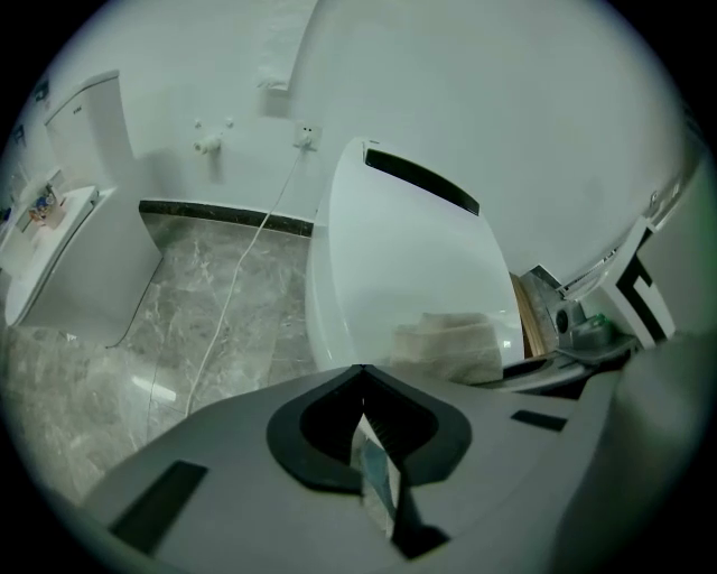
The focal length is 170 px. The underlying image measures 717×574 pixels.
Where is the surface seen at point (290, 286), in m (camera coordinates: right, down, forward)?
(-0.267, -0.001, 0.634)

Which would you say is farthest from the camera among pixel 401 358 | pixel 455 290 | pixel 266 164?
pixel 266 164

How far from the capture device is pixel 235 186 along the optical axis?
542 millimetres

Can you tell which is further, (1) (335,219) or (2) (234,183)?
(2) (234,183)

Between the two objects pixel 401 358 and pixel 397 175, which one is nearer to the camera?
pixel 401 358

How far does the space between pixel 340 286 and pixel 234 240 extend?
2.473ft

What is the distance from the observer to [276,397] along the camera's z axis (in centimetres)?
6.7

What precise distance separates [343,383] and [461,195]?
0.413 m

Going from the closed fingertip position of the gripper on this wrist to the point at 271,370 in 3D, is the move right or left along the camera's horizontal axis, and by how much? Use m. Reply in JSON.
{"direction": "left", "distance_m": 0.291}

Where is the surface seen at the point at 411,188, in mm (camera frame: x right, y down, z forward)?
(93, -173, 268)

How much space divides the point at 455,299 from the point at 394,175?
231 millimetres

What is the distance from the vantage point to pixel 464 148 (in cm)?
42.7

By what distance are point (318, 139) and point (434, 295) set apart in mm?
582

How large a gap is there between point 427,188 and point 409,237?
153mm

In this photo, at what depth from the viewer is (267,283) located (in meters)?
0.608

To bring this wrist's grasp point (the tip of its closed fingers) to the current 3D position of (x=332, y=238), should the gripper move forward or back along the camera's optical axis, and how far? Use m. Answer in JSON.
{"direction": "forward", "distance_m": 0.064}

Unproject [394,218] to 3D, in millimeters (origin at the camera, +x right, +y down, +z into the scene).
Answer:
(49, -94, 218)

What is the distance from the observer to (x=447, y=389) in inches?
2.93

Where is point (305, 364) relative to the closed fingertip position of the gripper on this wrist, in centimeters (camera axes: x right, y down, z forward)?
(-18.7, 20.8, 41.2)

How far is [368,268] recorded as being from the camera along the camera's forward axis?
17.3 cm

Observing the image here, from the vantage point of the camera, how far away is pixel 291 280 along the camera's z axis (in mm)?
645

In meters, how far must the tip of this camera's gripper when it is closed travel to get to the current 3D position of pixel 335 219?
0.155

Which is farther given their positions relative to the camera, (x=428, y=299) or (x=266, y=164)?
(x=266, y=164)

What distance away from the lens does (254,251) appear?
2.137ft

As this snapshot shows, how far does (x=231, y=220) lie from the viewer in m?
0.664

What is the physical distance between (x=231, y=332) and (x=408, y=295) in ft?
1.945

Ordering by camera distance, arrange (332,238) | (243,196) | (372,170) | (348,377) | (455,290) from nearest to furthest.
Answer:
1. (348,377)
2. (332,238)
3. (455,290)
4. (372,170)
5. (243,196)
